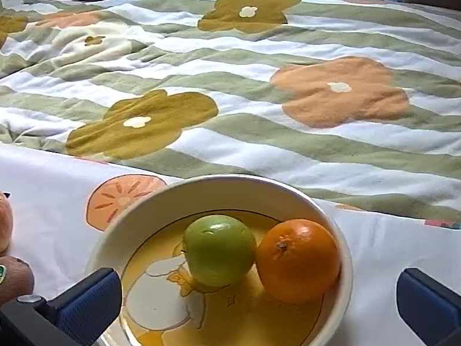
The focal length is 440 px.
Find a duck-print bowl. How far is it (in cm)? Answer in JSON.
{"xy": [179, 334], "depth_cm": 30.1}
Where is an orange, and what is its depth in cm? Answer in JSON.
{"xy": [296, 257], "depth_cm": 28.9}
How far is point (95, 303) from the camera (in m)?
0.109
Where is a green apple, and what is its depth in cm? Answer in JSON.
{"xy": [218, 244], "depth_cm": 30.7}
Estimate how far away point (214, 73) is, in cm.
95.4
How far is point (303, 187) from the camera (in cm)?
67.7
